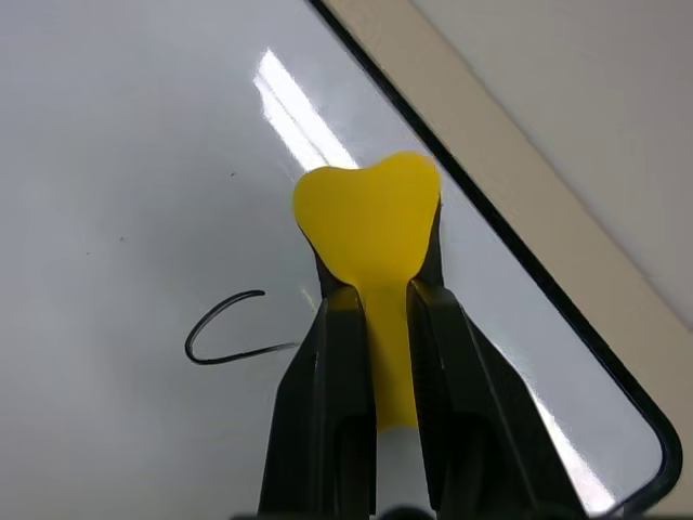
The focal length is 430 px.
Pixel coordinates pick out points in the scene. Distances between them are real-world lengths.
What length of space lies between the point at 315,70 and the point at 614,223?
10.2 centimetres

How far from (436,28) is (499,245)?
73 mm

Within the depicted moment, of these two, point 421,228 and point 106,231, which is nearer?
point 421,228

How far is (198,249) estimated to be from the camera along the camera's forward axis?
0.13 m

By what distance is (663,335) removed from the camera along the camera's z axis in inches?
4.59

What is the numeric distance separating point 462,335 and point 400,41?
100 millimetres

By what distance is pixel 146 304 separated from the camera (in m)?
0.13

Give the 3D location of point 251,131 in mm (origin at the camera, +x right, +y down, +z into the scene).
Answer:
(-28, -41, 135)

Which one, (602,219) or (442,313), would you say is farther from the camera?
(602,219)

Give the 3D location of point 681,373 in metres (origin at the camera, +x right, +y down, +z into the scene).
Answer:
(0.092, 0.031, 0.114)

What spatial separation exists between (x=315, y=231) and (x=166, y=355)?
0.07 m

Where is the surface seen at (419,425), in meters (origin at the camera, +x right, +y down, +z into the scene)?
(0.015, 0.032, 0.082)

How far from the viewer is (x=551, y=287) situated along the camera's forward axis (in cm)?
11.9

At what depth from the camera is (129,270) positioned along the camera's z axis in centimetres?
13.5

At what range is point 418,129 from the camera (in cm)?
12.8

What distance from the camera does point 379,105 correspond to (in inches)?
5.04

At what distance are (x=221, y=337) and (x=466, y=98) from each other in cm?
10.4

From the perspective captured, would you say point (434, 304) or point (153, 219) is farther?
point (153, 219)

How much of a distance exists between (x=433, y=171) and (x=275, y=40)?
73 mm

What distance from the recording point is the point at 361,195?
10.0 cm

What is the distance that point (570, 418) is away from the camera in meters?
0.11
